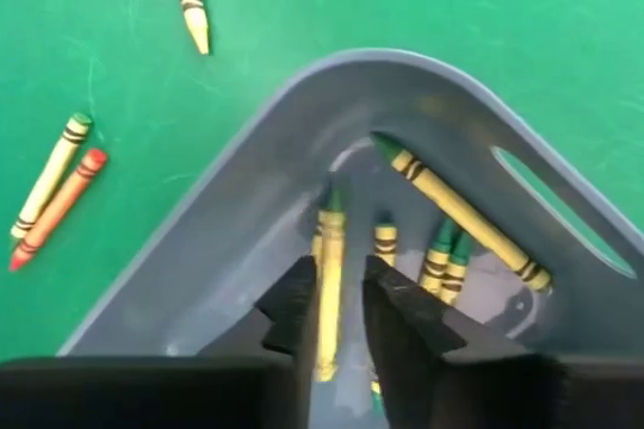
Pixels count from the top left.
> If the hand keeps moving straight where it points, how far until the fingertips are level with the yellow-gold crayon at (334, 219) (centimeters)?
Estimated 5cm.
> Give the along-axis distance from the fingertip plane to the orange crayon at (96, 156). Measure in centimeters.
Around 9cm to go.
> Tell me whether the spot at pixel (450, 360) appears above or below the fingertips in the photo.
In the photo, the spot at pixel (450, 360) is below the fingertips.
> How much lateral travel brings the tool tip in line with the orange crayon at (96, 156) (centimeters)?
12cm left, approximately.
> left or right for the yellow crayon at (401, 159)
Easy: right.
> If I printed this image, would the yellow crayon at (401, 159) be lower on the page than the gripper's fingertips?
No.
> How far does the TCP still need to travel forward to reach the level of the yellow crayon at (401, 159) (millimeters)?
Around 57mm to go.
